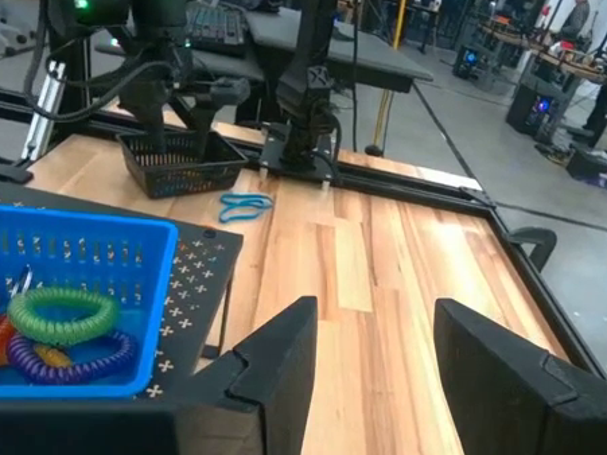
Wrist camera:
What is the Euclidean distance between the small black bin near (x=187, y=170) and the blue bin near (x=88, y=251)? approx. 0.391 m
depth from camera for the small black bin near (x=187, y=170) approx. 0.605 m
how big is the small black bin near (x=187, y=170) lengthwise approx. 0.163 m
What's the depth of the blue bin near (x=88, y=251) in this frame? approx. 0.236 m
